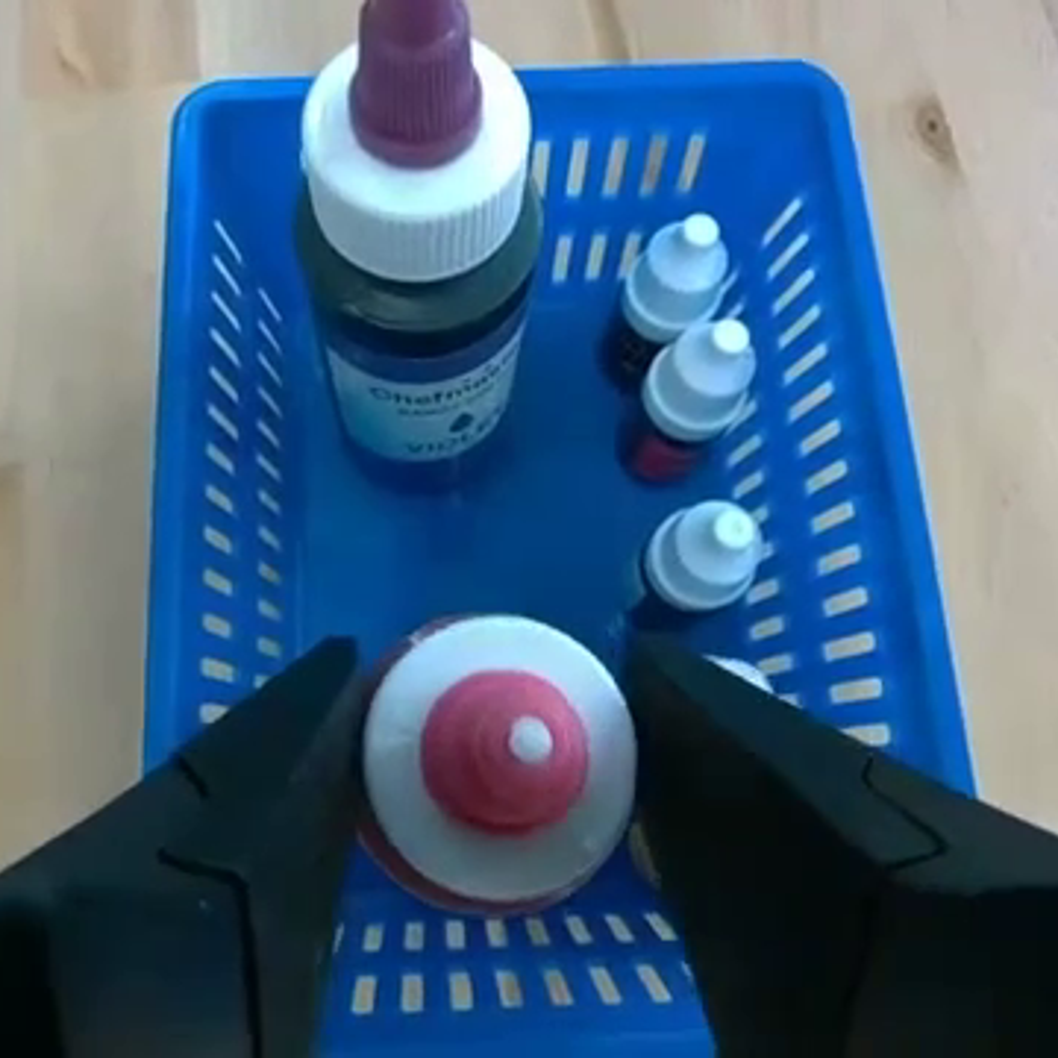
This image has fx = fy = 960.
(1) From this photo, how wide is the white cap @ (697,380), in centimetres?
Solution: About 2 centimetres.
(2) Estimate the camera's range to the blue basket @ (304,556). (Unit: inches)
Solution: About 8 inches.
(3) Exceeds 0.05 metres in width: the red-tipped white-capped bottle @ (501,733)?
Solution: No.
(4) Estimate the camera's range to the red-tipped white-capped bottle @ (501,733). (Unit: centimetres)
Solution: About 9 centimetres.
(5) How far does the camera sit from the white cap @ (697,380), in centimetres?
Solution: About 16 centimetres.
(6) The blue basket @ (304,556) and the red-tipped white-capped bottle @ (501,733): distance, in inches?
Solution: About 4 inches.
